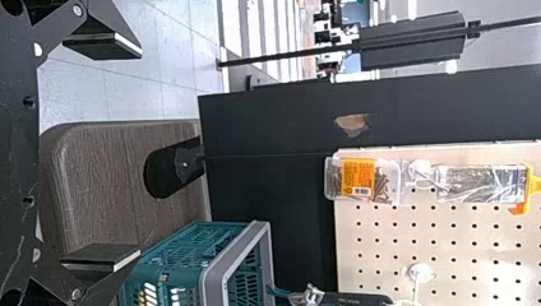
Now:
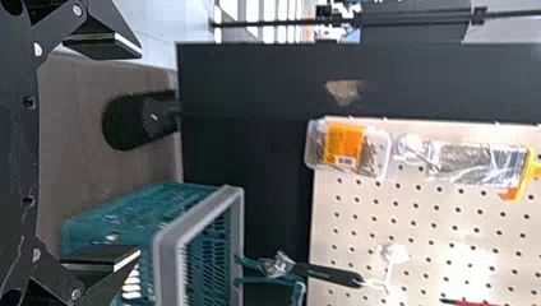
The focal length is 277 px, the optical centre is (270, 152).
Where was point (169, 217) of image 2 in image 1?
[207, 255]
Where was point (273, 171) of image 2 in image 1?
[295, 203]
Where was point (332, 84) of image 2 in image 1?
[341, 120]
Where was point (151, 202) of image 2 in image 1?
[188, 242]
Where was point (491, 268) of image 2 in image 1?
[517, 281]
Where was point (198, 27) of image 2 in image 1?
[206, 68]
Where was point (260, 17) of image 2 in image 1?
[263, 51]
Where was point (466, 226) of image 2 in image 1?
[485, 241]
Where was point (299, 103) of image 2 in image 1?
[312, 139]
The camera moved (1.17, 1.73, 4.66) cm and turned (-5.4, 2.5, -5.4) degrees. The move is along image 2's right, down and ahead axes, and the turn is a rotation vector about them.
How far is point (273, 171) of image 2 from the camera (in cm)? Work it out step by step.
Same point in image 1: (295, 203)
Lens distortion: small
With the camera's turn undone = (295, 203) rotated by (5.4, -2.5, 5.4) degrees = (279, 178)
Disparity in y = 178 - 171 = 7 px, too small to triangulate
Estimated depth: about 50.4 cm
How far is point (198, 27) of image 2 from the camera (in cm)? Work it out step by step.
Same point in image 1: (206, 68)
Lens distortion: small
With the camera's turn undone = (206, 68) rotated by (5.4, -2.5, 5.4) degrees = (201, 31)
Disparity in y = 31 - 27 = 4 px, too small to triangulate
Estimated depth: about 214.1 cm
